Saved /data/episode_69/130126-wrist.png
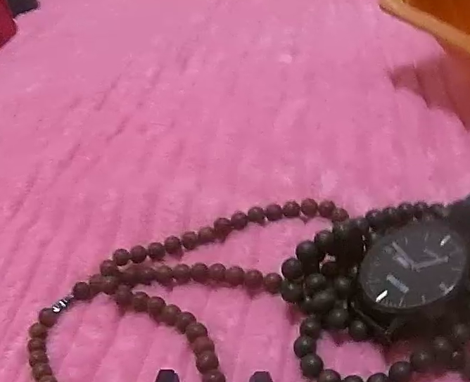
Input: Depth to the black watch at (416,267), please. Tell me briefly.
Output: Roughly 0.169 m from the viewpoint.
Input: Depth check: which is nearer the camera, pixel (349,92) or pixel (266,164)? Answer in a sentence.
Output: That would be pixel (266,164).
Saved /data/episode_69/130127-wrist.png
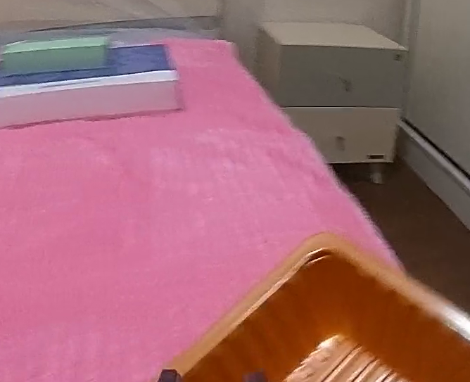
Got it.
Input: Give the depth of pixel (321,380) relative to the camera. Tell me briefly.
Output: Somewhere near 0.318 m.
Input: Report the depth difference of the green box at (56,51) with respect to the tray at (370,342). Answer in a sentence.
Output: The green box at (56,51) is 0.558 m farther back.
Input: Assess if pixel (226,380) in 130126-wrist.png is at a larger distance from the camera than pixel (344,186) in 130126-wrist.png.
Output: No
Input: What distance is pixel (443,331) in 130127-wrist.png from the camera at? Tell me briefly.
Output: Depth: 0.264 m.
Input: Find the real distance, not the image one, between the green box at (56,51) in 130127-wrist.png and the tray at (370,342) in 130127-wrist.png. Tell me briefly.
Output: roughly 0.771 m
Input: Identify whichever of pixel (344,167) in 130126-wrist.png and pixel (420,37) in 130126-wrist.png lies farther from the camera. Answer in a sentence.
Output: That's pixel (420,37) in 130126-wrist.png.
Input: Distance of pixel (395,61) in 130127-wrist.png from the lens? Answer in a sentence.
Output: It's 1.532 m away.
